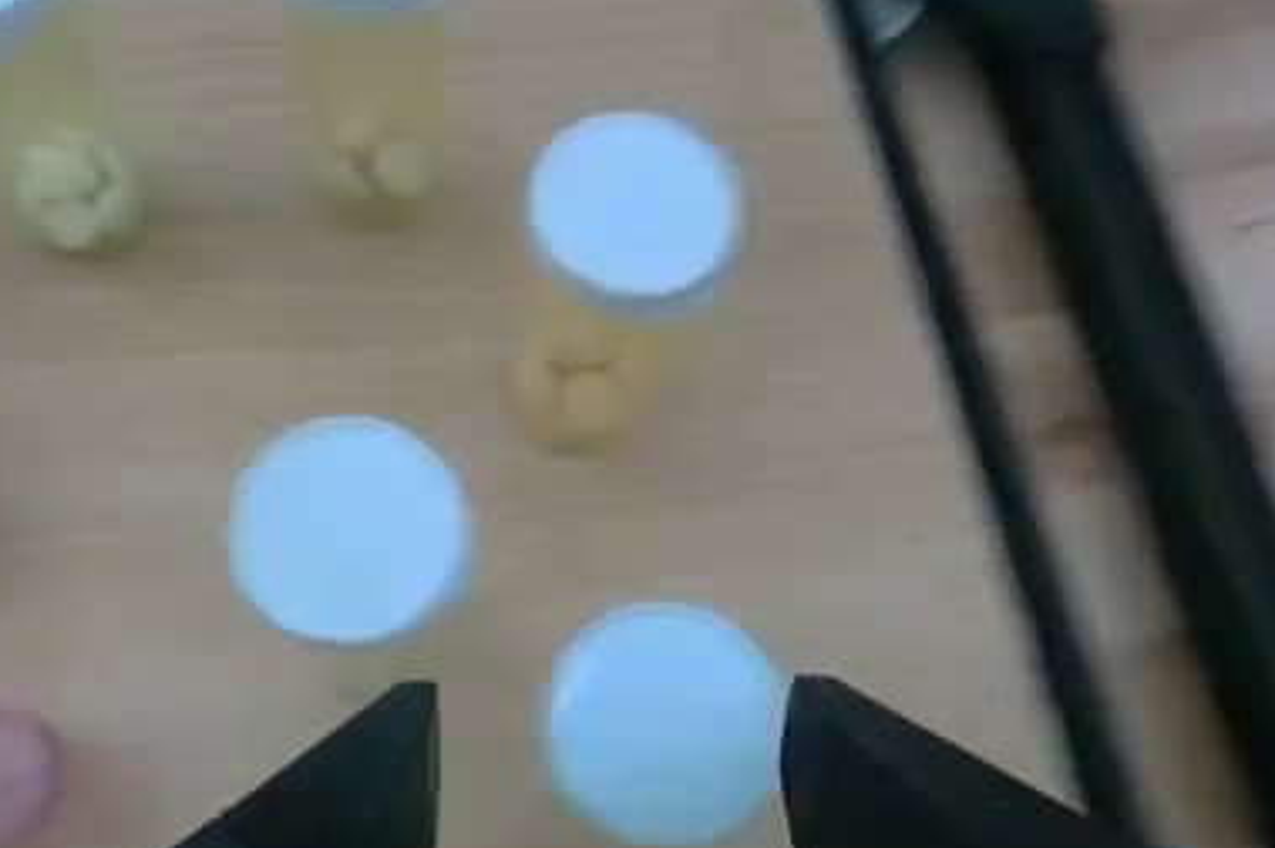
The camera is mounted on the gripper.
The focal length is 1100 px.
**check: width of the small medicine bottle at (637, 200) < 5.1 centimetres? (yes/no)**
yes

